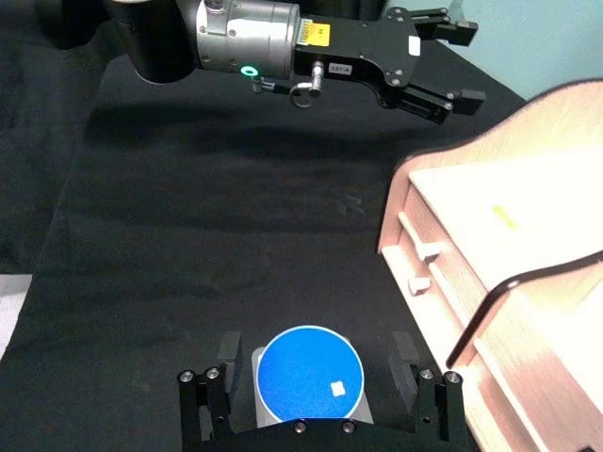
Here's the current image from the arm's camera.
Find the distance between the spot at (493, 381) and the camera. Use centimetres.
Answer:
20.6 centimetres
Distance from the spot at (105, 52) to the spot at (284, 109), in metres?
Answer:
0.438 metres
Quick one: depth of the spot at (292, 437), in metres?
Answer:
0.102 metres
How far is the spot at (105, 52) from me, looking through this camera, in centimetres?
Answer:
69.9 centimetres
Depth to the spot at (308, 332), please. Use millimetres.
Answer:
201 millimetres
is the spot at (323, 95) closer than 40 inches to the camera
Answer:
Yep
